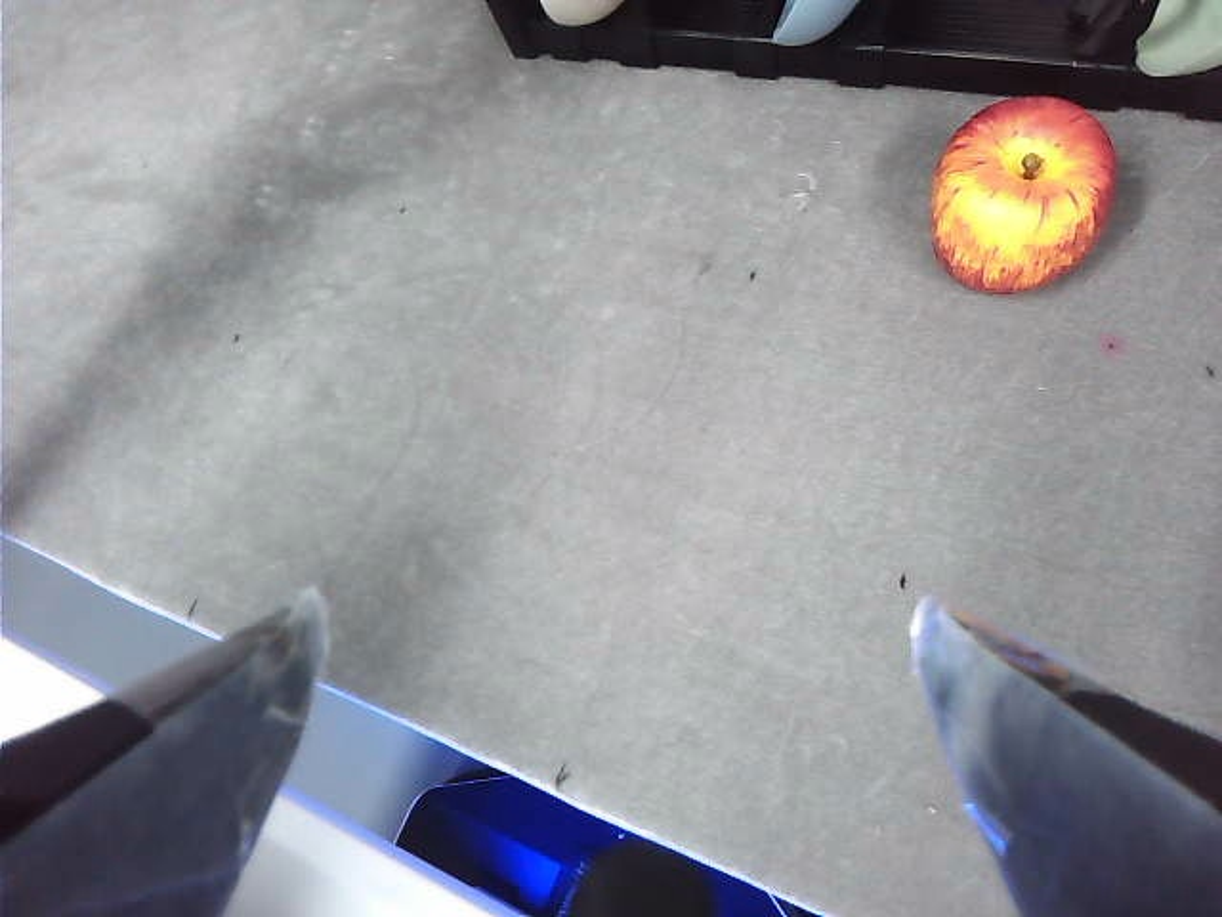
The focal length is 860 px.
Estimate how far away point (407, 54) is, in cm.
55.0
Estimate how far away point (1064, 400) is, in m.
0.360
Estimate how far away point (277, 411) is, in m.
0.474
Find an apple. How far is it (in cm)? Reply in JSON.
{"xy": [1024, 176], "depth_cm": 33.8}
